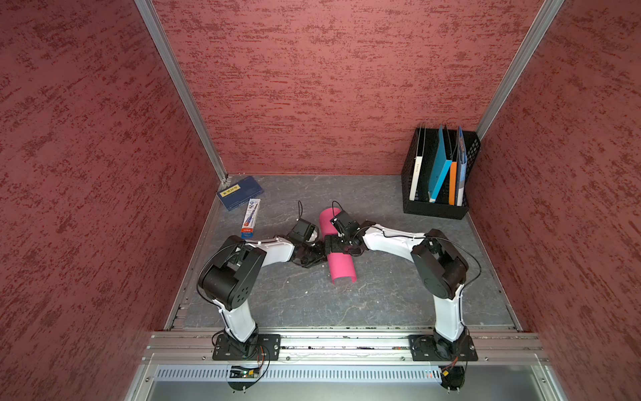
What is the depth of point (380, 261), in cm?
94.1
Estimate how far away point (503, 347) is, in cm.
77.0
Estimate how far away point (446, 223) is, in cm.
106.2
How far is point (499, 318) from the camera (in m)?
0.826
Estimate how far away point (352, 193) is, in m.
1.159
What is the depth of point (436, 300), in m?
0.580
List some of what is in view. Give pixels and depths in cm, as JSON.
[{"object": "aluminium rail frame", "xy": [516, 349], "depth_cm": 78.0}, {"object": "teal folder", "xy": [439, 168], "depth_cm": 90.2}, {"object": "orange book", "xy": [453, 181], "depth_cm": 92.9}, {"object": "black mesh file organizer", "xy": [473, 142], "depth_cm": 102.5}, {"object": "dark blue box", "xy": [239, 193], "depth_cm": 114.0}, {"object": "blue magazine", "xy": [462, 163], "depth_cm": 85.7}]
